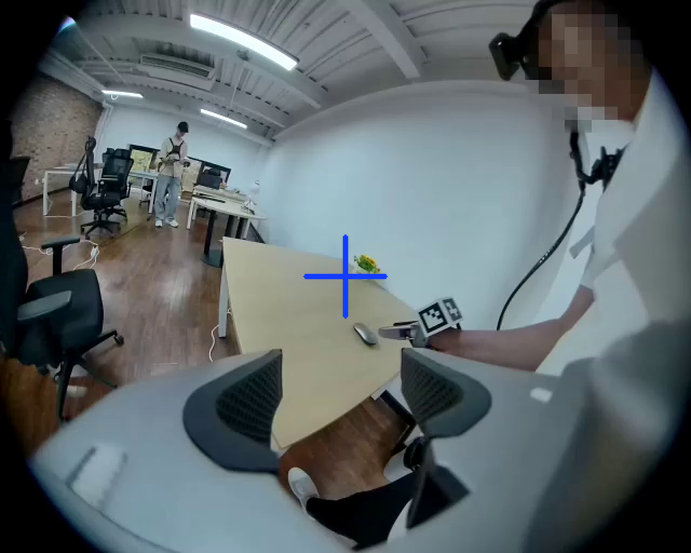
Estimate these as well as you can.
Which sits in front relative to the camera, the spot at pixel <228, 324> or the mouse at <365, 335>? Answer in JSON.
{"estimate": "mouse at <365, 335>"}

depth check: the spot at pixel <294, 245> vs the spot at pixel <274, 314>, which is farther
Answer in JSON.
{"estimate": "spot at pixel <294, 245>"}

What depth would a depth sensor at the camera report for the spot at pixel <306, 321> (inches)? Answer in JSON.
{"estimate_in": 20.0}

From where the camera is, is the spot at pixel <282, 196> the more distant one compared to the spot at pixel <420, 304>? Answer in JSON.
{"estimate": true}

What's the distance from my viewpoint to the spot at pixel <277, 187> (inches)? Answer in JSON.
{"estimate_in": 120.1}

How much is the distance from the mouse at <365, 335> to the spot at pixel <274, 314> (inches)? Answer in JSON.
{"estimate_in": 11.9}

